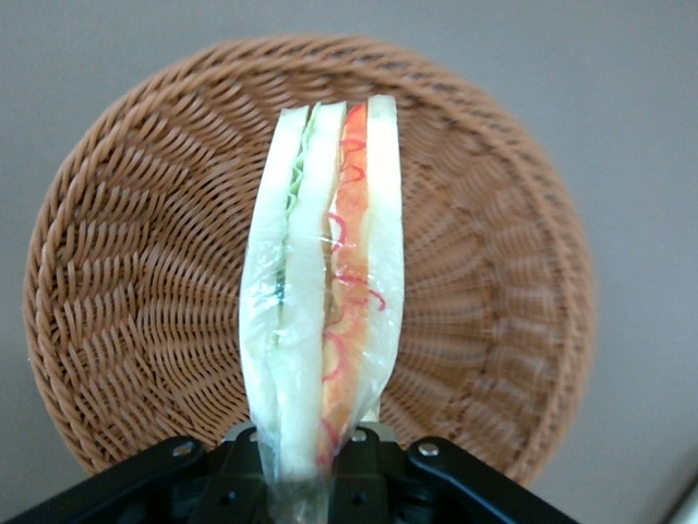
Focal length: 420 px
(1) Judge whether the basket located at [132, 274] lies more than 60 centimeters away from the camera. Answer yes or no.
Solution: no
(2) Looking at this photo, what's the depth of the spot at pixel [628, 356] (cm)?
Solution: approximately 27.8 centimeters
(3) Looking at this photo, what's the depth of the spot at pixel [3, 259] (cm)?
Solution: approximately 26.3 centimeters
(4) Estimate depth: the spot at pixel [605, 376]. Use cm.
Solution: approximately 28.1 centimeters
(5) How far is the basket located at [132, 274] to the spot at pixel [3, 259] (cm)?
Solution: approximately 8.8 centimeters
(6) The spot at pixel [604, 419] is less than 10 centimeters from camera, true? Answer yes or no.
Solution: no
